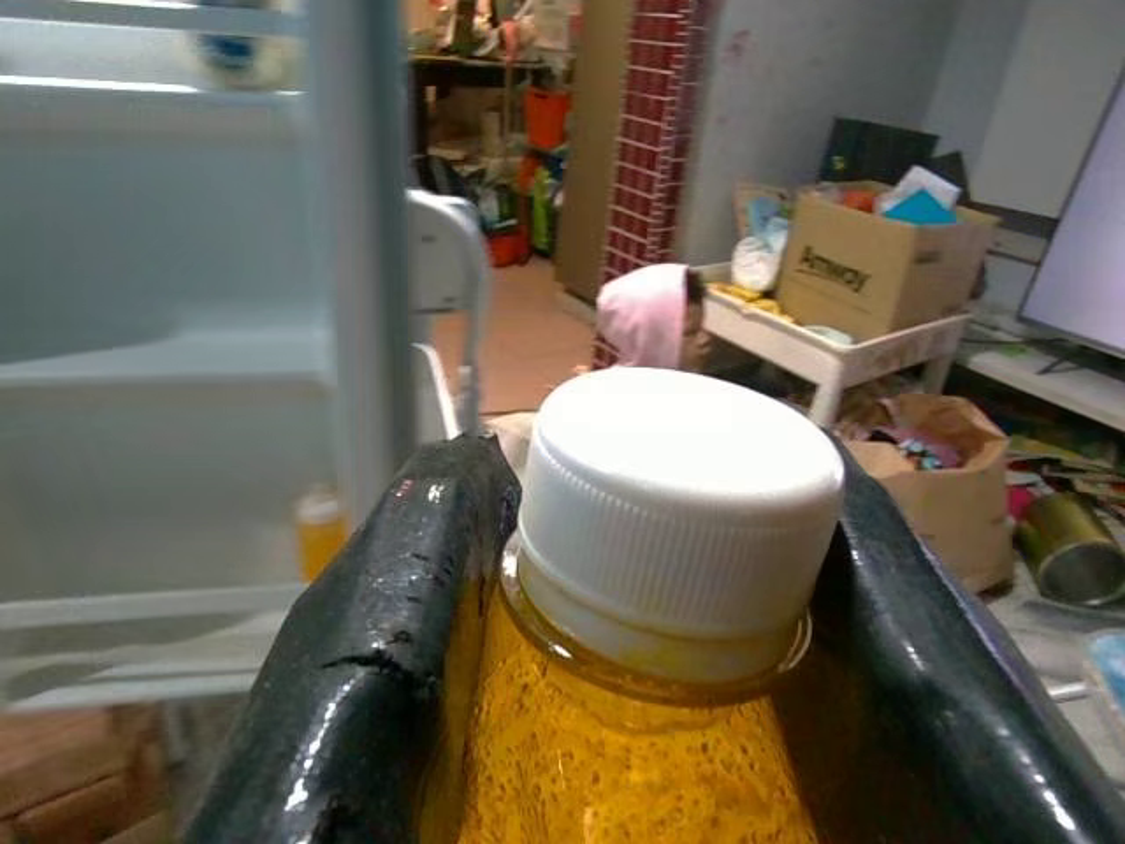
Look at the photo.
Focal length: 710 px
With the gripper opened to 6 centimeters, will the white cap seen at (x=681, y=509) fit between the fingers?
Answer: yes
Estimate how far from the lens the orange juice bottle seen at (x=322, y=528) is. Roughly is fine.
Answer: Looks like 66 centimeters.
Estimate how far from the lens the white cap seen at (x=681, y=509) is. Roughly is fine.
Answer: It's roughly 6 centimeters from the lens.
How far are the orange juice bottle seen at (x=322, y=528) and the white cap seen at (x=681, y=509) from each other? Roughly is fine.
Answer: Looks like 65 centimeters.
